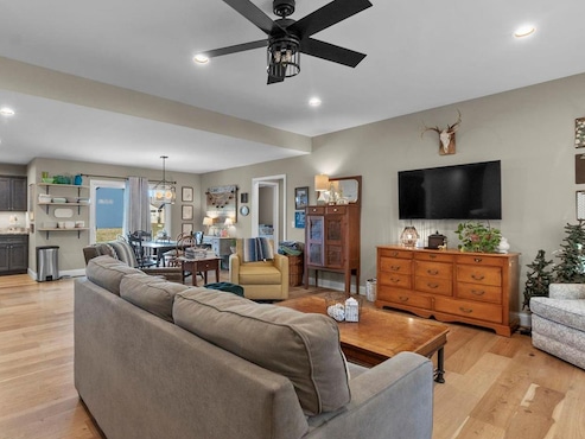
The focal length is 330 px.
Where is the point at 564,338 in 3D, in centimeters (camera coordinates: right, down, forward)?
(229, 101, 307)

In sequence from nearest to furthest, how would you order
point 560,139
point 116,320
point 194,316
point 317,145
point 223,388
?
point 223,388 < point 194,316 < point 116,320 < point 560,139 < point 317,145

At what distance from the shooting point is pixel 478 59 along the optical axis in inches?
130

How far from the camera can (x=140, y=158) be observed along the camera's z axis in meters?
6.50

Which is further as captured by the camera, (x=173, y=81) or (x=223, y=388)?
(x=173, y=81)

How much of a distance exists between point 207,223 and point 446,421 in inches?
273

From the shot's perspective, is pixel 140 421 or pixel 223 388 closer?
pixel 223 388

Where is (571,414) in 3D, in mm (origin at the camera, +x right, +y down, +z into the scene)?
(1757, 1239, 2302)

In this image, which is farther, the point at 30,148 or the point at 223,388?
the point at 30,148

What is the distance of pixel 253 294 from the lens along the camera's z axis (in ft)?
15.6

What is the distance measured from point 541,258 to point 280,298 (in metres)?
3.08

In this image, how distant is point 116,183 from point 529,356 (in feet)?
25.1

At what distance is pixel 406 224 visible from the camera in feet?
16.4

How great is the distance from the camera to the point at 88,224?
682 cm

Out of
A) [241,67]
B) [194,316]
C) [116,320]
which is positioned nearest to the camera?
[194,316]

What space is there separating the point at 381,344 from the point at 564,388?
5.04ft

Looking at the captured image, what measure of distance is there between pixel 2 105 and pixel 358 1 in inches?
148

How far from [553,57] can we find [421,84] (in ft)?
3.69

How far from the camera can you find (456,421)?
7.10ft

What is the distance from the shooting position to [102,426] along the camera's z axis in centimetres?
175

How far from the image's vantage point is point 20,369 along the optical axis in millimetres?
2559

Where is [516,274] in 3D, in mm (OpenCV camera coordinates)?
(2512, 621, 4020)

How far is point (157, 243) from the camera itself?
252 inches
